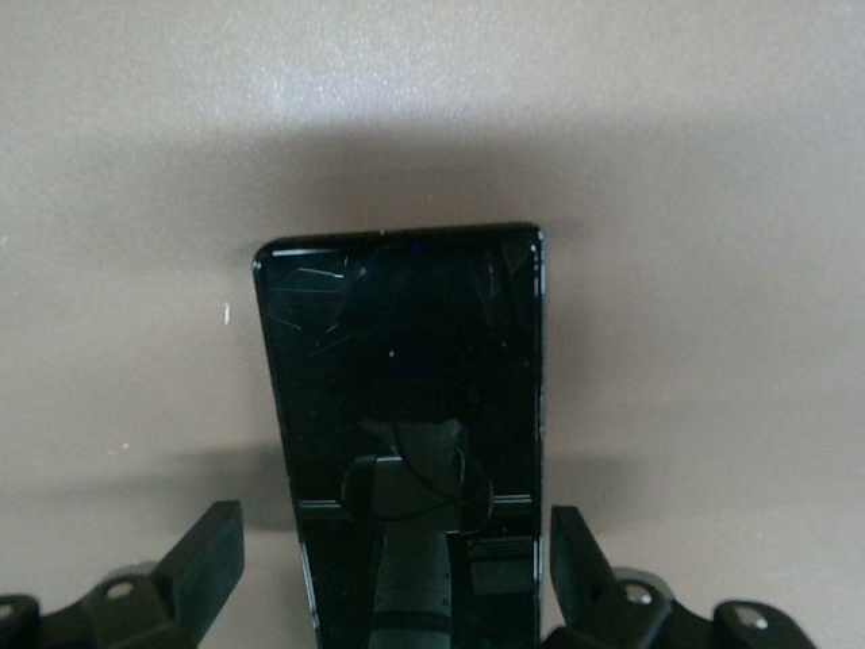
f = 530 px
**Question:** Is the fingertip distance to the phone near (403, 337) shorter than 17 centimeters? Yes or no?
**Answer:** Yes

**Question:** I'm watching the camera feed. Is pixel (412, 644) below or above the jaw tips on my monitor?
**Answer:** Below

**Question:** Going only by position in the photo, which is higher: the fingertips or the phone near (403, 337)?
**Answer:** The phone near (403, 337)

